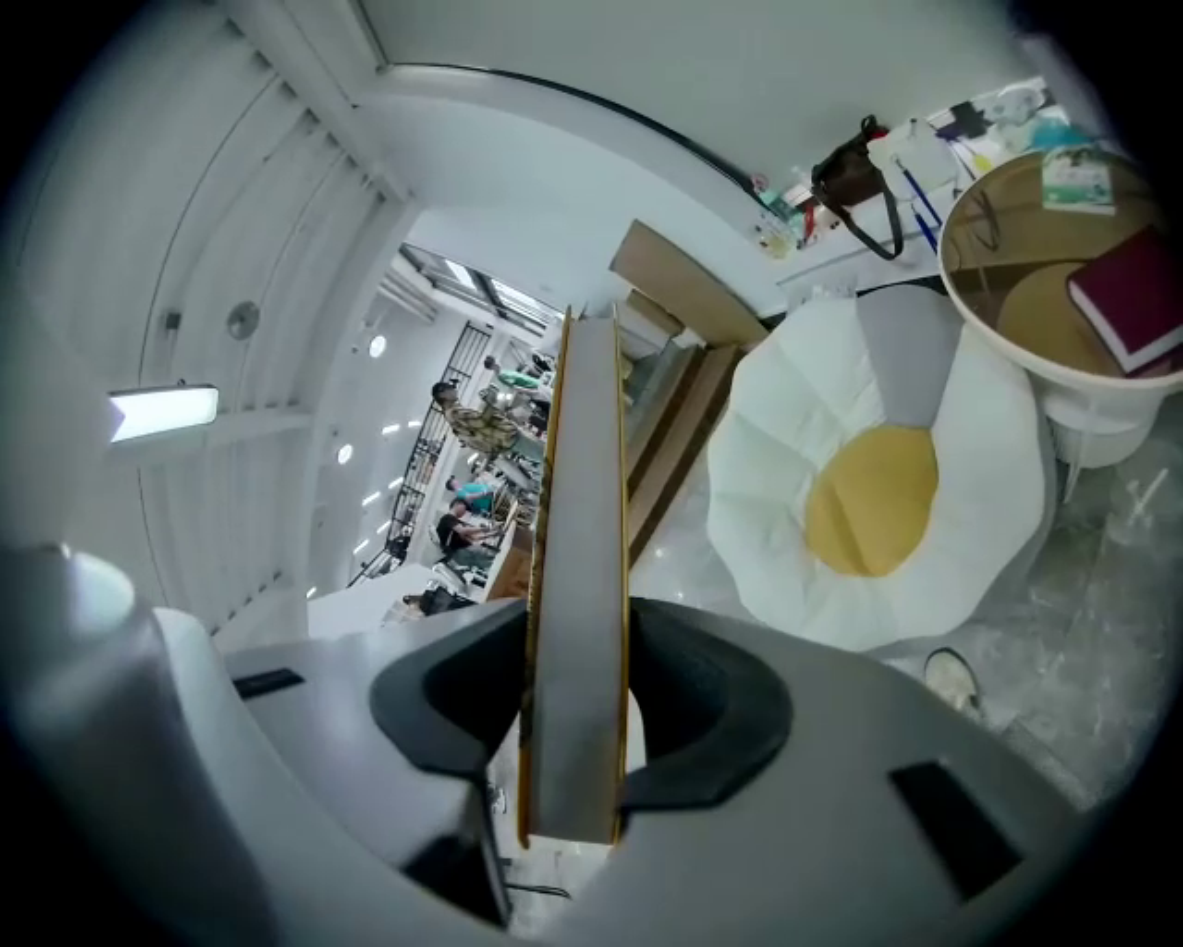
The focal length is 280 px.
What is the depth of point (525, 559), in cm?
206.3
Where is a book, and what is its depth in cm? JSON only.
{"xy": [575, 613], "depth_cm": 8.9}
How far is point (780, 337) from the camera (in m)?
0.667
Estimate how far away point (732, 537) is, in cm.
72.6
